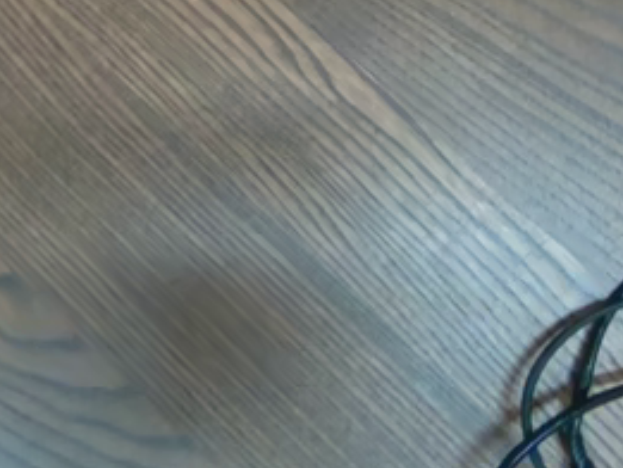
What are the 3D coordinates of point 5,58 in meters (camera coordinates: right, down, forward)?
(-0.133, -0.076, 0.332)

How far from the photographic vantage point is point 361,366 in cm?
32.6

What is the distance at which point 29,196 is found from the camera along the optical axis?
1.084ft

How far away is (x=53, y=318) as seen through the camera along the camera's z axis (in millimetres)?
329

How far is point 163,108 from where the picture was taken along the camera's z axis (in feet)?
1.085

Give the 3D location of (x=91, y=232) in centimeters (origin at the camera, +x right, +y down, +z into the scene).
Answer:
(-9.4, -0.1, 33.0)

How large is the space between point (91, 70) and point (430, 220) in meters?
0.159

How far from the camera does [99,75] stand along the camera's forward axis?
332 mm

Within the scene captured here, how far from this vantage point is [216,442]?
1.071 feet

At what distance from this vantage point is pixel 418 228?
328mm

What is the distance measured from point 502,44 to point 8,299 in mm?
237

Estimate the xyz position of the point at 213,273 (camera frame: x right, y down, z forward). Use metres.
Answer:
(-0.041, 0.016, 0.328)

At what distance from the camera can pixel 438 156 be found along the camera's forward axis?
0.329 meters

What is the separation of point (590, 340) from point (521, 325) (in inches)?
1.14

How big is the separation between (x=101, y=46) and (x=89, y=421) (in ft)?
0.524

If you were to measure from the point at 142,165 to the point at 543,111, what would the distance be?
17.2cm

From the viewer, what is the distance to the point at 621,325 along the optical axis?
0.326 metres

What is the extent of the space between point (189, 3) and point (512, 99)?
0.144 meters
